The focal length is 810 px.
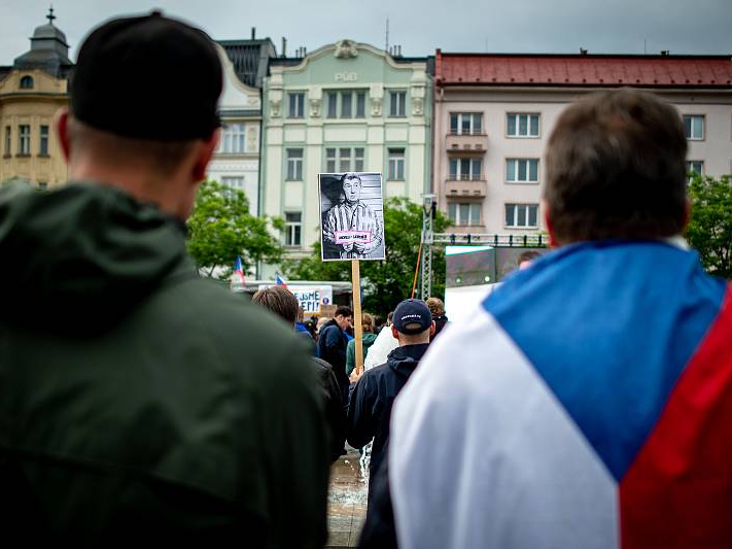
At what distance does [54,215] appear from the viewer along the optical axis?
123 cm

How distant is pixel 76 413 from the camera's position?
127 centimetres

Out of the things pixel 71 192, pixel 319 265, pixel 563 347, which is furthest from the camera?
pixel 319 265

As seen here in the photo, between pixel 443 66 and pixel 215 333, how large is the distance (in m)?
42.3

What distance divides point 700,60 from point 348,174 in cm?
3948

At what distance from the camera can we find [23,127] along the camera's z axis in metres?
42.9

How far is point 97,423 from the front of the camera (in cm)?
126

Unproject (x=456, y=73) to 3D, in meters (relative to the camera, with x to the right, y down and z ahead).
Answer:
(4.65, -10.31, 41.48)

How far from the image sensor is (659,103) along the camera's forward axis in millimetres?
1830

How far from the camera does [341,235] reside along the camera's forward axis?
9.34 m

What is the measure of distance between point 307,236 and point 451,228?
7353 millimetres

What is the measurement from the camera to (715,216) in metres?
34.7

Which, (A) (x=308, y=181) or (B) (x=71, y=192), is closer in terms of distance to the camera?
(B) (x=71, y=192)

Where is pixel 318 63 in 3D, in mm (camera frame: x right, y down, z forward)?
(-2407, -10725, 41027)

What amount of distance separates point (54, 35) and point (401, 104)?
67.4 ft

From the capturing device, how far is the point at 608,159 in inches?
69.0

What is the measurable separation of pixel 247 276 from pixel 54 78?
15.3m

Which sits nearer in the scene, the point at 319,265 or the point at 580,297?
the point at 580,297

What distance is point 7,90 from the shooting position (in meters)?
43.1

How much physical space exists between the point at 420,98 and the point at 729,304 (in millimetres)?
39627

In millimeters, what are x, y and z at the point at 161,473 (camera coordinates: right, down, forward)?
(-318, 309, 1253)

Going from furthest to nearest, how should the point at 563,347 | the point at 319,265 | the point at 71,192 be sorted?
the point at 319,265, the point at 563,347, the point at 71,192

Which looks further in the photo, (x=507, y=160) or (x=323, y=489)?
(x=507, y=160)
